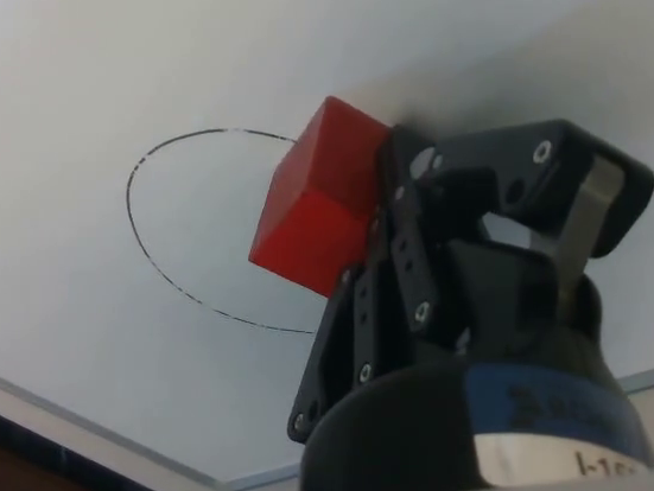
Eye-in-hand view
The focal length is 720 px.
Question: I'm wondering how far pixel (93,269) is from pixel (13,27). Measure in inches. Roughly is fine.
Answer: I get 6 in.

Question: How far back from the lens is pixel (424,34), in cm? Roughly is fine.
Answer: That's 24 cm.

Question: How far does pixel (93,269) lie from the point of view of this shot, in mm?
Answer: Looks like 382 mm.

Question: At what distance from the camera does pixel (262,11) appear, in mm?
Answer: Maybe 247 mm.

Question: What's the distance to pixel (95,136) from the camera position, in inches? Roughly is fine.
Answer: About 12 in from the camera.

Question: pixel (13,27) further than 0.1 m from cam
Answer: Yes.

